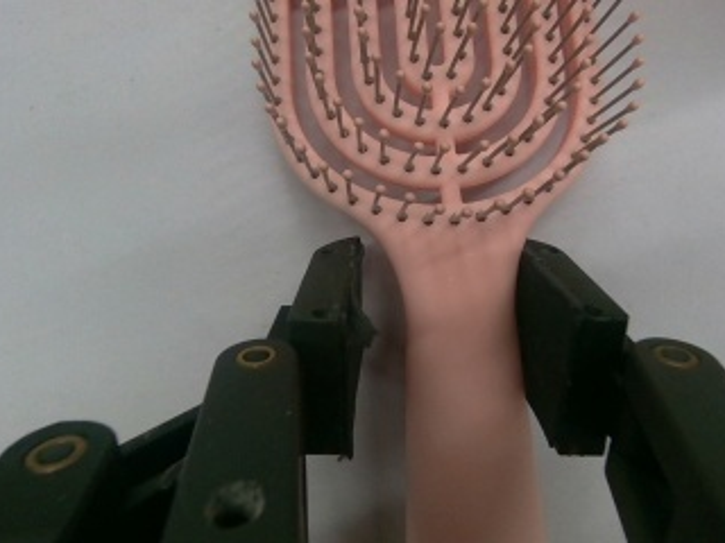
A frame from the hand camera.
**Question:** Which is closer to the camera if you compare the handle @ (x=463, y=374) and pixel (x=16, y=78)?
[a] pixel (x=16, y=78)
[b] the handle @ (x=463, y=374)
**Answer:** b

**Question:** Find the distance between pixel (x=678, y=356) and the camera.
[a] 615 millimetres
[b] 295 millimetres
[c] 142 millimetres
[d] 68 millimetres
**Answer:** d

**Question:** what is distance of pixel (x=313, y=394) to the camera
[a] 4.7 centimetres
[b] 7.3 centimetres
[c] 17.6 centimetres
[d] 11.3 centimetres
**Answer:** b

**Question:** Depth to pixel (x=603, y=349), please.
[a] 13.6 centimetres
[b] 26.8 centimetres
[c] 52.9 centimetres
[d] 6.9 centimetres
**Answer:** d

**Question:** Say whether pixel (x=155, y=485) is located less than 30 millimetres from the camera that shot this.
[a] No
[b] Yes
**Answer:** a

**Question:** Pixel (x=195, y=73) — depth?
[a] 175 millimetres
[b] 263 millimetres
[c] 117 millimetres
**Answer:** c

